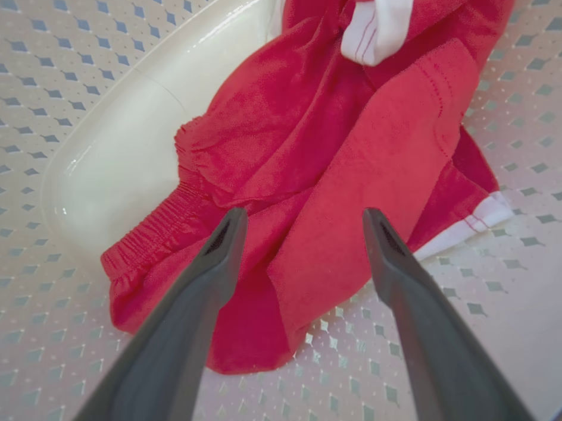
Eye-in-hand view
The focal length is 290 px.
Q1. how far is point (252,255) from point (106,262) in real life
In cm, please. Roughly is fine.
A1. That's roughly 9 centimeters.

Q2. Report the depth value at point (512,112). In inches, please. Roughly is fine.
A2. Estimated at 5 inches.

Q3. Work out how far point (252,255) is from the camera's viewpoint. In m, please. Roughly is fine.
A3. Approximately 0.17 meters.

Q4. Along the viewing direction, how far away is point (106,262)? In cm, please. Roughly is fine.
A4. Roughly 17 centimeters from the viewpoint.

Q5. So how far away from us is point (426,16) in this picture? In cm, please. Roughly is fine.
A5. It's about 12 centimeters away.

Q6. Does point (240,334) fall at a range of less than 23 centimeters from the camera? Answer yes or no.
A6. Yes

